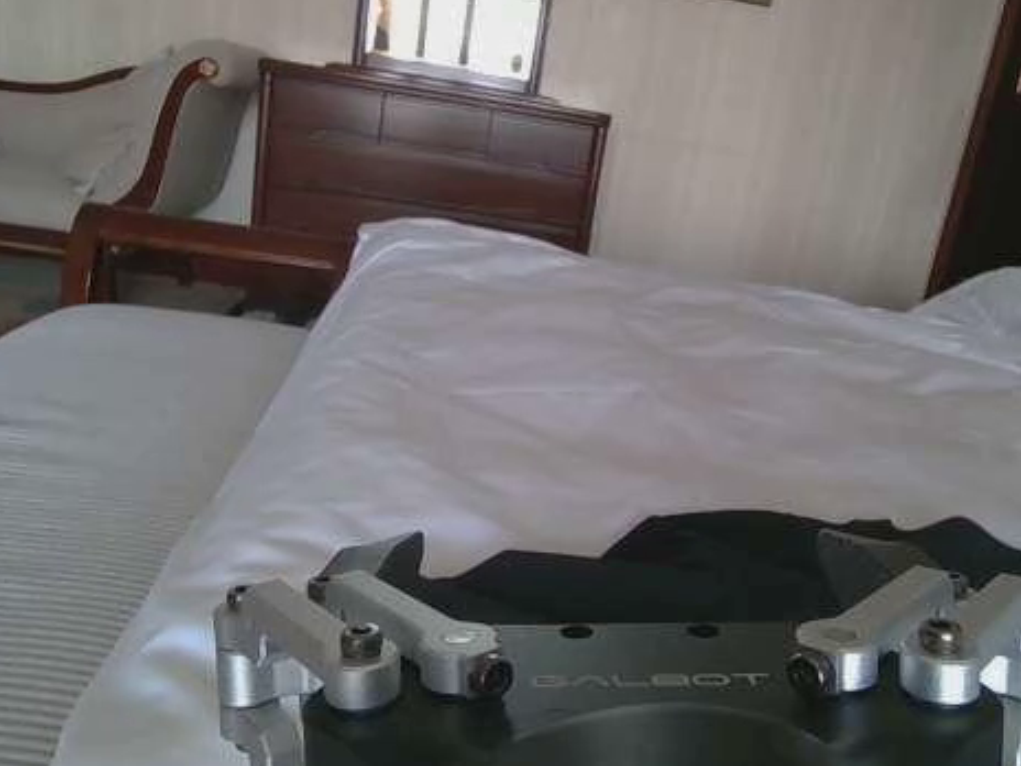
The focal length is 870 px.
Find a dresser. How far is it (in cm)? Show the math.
Pixel: (359, 146)
Opposite edges: (259, 139), (595, 194)
Size in the image = √((595 - 259)² + (194 - 139)²) = 340 px
True size ≈ 113.7 cm
Distance = focal length × true size / size in the image = 870 × 113.7 / 340 = 290.9 cm
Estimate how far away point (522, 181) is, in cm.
298.6
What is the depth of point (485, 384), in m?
0.787
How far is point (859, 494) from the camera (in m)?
0.671
